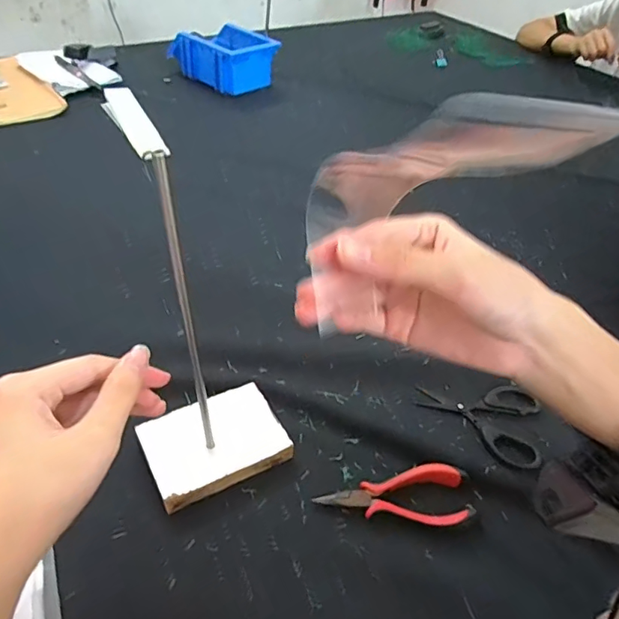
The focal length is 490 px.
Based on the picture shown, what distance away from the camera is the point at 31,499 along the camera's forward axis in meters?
0.202

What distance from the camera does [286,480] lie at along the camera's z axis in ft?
1.228

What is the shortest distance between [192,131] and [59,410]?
615mm

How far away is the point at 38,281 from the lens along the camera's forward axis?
499mm

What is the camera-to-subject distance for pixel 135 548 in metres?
0.327

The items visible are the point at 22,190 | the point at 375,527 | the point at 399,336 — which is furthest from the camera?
the point at 22,190

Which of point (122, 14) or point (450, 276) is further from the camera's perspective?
point (122, 14)

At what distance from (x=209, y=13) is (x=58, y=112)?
1.360 metres

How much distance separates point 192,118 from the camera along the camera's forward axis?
0.813 metres

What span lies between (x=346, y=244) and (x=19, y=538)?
18.5cm

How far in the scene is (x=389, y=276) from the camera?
0.227 metres

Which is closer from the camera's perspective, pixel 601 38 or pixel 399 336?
pixel 399 336

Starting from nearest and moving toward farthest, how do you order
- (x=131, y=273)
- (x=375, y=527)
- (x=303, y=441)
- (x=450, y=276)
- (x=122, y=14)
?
1. (x=450, y=276)
2. (x=375, y=527)
3. (x=303, y=441)
4. (x=131, y=273)
5. (x=122, y=14)

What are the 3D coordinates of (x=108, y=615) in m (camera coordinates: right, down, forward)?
(-0.123, 0.188, 0.301)

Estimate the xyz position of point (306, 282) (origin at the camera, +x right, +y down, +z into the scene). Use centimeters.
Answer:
(-0.2, -1.2, 22.6)

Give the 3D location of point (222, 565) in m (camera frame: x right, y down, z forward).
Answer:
(-0.058, 0.170, 0.326)

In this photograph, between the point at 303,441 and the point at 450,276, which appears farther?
the point at 303,441

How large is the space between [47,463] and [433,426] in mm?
307

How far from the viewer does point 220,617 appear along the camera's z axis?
12.06 inches

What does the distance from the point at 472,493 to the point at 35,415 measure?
1.014 feet

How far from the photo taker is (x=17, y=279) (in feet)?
1.635

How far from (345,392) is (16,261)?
14.70 inches

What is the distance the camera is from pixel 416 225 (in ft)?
0.853
